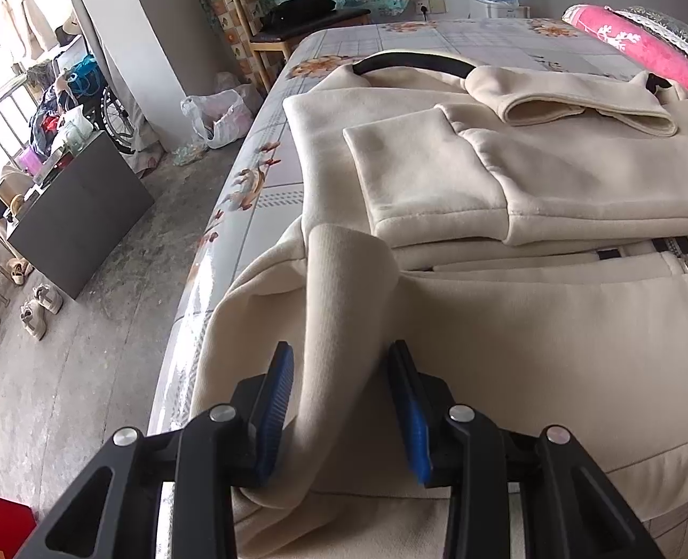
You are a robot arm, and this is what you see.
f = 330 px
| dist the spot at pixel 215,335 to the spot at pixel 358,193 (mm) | 107 |
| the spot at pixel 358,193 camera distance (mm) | 180 |
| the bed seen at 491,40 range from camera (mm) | 358 |
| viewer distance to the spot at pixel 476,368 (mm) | 114 |
